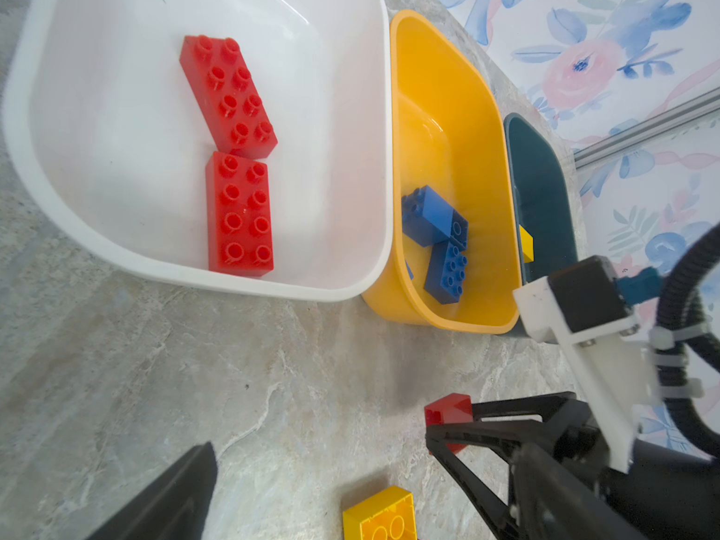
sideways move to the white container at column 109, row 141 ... left by 131 mm
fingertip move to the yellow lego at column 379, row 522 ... right by 11 mm, then down by 134 mm, then forward by 55 mm
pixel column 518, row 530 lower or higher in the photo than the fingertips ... lower
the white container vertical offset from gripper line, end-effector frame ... up by 76 mm
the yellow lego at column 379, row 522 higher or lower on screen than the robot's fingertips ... lower
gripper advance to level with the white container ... 117 mm
